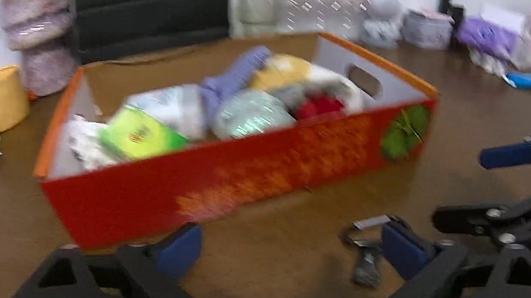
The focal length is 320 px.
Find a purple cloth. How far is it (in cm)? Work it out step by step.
Location: (240, 78)
Opposite edges: (203, 107), (257, 46)
Apparent size = sqrt((257 - 203)**2 + (107 - 46)**2) = 81 px
Real size ~ 8.0 cm
Depth = focal length * real size / apparent size = 320 * 8.0 / 81 = 31.6 cm
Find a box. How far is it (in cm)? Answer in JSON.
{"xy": [126, 201], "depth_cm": 18.8}
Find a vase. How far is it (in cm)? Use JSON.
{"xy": [38, 20], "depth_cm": 35.2}
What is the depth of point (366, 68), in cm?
36.6
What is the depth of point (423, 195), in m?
0.267
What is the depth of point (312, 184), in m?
0.260
